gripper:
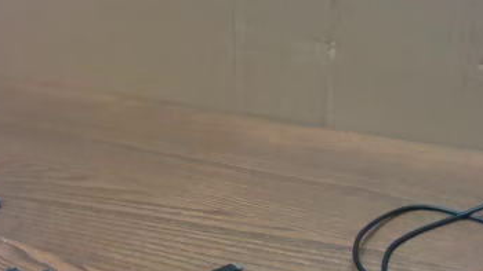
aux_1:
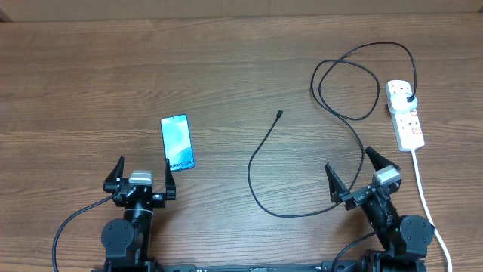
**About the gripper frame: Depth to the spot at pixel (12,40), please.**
About 88 cm

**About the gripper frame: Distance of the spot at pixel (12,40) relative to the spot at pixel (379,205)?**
About 77 cm

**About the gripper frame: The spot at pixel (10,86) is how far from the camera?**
About 87 cm

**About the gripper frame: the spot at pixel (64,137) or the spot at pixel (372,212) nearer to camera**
The spot at pixel (372,212)

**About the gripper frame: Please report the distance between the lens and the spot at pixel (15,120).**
About 71 cm

